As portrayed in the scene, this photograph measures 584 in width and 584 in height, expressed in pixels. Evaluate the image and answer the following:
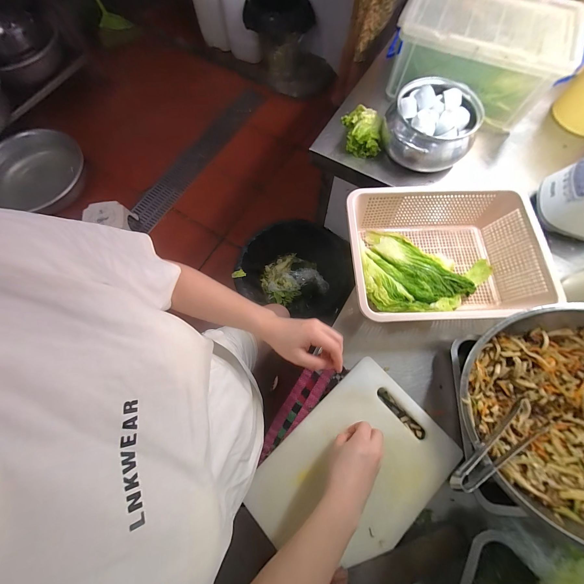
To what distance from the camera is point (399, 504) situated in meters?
0.391

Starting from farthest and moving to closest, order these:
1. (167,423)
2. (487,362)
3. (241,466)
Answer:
(487,362) > (241,466) > (167,423)

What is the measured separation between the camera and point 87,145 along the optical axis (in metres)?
1.578

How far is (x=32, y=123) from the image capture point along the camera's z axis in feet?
4.780

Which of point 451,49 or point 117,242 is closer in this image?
point 117,242

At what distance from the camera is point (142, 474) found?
177 mm

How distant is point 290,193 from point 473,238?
1198 mm

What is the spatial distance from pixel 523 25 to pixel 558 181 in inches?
14.07

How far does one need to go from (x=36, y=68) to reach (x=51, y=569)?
221.3cm

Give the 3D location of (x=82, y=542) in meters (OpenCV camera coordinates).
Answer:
(-0.114, 0.137, 0.137)

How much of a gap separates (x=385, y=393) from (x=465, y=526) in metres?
0.208

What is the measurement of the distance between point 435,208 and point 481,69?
0.448m

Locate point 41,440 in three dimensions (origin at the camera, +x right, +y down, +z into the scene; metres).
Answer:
(-0.142, 0.084, 0.142)

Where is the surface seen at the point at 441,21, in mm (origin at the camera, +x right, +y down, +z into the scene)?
(348, -629, 585)

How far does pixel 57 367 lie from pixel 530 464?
58.1cm

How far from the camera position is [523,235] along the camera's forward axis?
1.523 ft

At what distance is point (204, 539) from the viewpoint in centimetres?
18.7

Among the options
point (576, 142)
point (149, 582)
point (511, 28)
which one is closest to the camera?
point (149, 582)

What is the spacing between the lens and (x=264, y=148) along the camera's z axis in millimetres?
1643

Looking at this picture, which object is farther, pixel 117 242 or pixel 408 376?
pixel 408 376

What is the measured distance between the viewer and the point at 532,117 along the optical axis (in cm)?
68.1

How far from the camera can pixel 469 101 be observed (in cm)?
55.3
